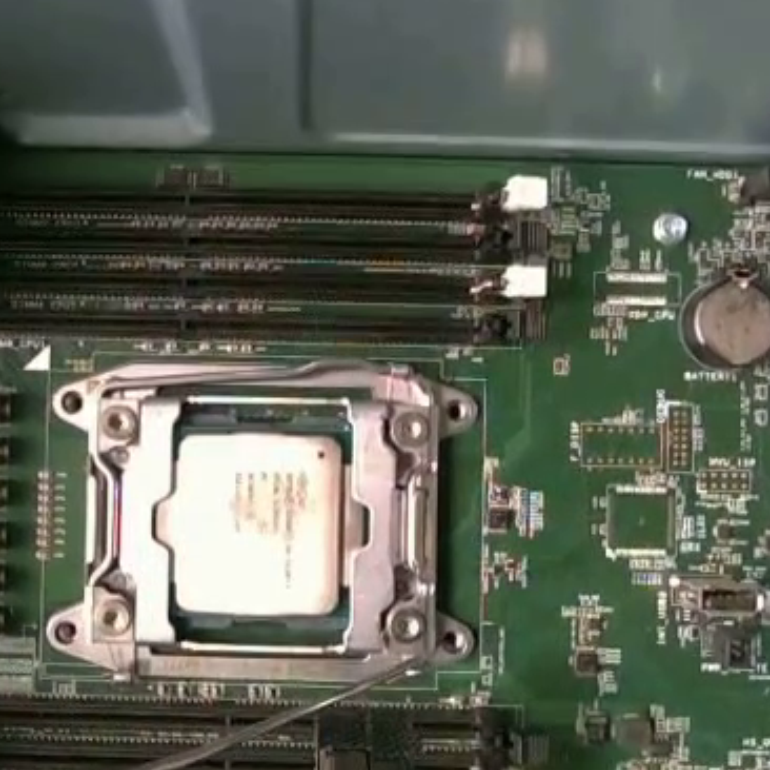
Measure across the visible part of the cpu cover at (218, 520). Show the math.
Physical size ≈ 8.3 cm
Opposite edges: (89, 518), (436, 525)
Size in pixels = √((436 - 89)² + (525 - 518)²) = 347 px
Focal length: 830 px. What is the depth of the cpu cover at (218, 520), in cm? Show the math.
Distance = focal length · physical size / size in pixels = 830 · 8.3 / 347 = 19.9 cm
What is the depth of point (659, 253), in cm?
20.5
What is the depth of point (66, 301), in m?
0.205
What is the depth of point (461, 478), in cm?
20.3
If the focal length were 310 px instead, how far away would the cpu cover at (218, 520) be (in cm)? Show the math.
Distance = focal length · physical size / size in pixels = 310 · 8.3 / 347 = 7.4 cm
